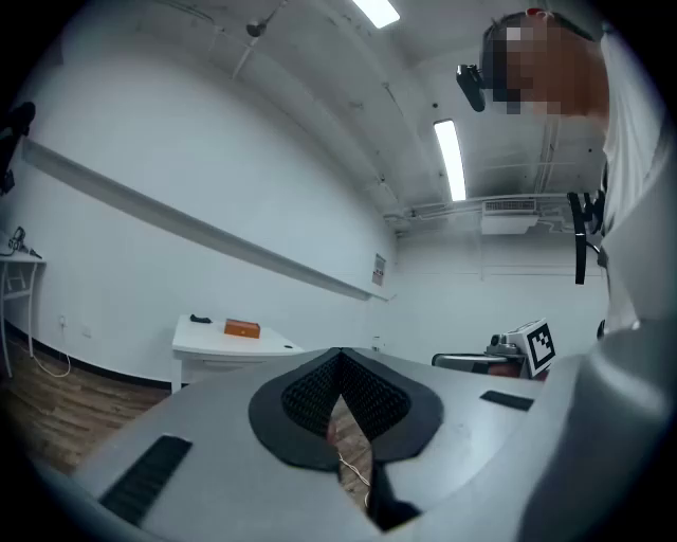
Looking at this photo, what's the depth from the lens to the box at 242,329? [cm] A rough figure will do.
97 cm.
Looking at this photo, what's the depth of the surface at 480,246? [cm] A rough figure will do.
244 cm.
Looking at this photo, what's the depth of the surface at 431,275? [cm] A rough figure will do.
293 cm.
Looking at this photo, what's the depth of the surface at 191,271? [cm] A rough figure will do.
104 cm.
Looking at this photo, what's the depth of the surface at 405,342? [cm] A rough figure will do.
277 cm.
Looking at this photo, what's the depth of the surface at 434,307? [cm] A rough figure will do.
269 cm.
